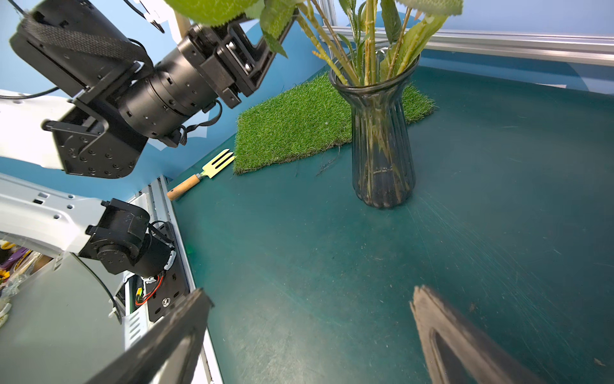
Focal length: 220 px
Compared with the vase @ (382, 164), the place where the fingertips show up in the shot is lower.
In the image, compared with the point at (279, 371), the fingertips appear higher.
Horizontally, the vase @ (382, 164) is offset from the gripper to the right.
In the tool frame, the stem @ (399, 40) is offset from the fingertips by 4.1 inches to the right, 4.5 inches up and 8.7 inches forward.
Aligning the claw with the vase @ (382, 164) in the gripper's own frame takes 4.3 inches to the right and 1.1 inches down.
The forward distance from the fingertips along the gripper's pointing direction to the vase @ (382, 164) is 9.1 inches.
